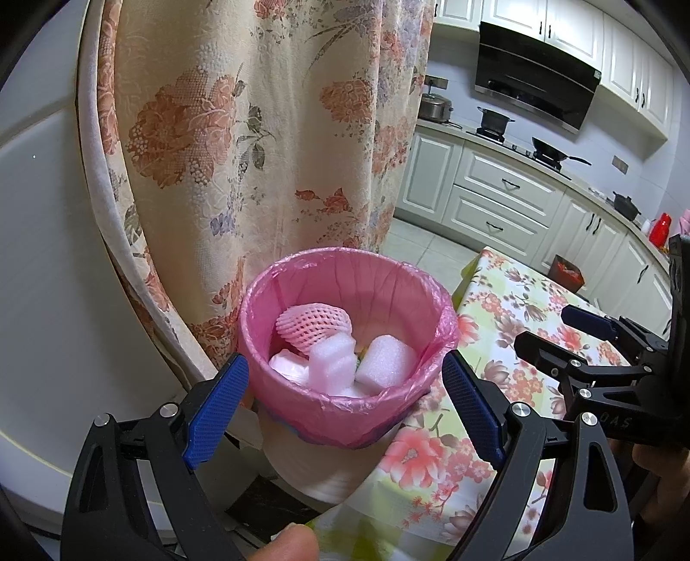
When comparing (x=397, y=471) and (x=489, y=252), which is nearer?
(x=397, y=471)

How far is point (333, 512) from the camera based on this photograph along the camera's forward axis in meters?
0.197

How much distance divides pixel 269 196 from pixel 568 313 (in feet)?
1.134

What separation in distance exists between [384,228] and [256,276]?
445 millimetres

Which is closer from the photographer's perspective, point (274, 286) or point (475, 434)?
point (475, 434)

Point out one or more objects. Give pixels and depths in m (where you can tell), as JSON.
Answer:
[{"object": "pink bag", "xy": [345, 414], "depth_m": 0.201}, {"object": "floral curtain", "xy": [259, 151], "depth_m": 0.254}, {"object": "pink foam fruit net", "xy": [313, 324]}]

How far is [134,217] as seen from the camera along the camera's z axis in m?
0.141

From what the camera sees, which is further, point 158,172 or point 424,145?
point 424,145

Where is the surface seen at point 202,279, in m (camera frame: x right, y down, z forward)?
(-0.127, -0.005, 0.211)

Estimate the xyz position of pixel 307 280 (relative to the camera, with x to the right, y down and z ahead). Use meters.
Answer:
(-0.057, -0.007, 0.384)

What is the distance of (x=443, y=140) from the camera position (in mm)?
1461

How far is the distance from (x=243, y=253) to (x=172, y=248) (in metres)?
0.118

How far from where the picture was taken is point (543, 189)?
1.259 meters

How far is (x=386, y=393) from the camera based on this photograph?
0.211 metres

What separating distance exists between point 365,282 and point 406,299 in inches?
2.74

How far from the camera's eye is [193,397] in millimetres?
79

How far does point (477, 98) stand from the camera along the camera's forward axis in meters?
1.531

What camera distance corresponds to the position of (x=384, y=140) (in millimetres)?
460
